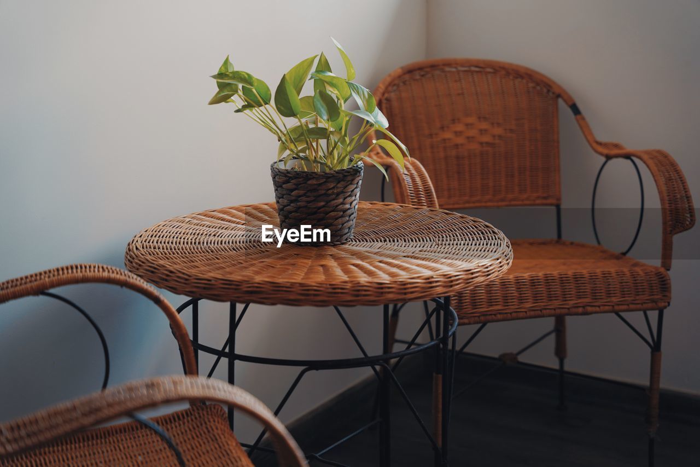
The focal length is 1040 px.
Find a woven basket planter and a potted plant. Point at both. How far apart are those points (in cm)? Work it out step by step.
Woven basket planter: pixel (319, 200), depth ≈ 156.1 cm
Potted plant: pixel (313, 139), depth ≈ 157.0 cm
Difference across the image ≈ 9.3 cm
Depth difference = 157.0 − 156.1 = 0.9 cm
Straight-line distance = √(difference across the image² + depth difference²) = √(9.3² + 0.9²) = 9.3 cm
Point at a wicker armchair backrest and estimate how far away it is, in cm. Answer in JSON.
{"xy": [478, 130], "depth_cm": 228.6}
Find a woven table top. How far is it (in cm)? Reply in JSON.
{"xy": [320, 272], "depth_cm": 143.0}
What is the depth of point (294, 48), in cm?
200.5
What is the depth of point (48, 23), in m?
1.538
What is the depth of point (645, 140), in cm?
227.0
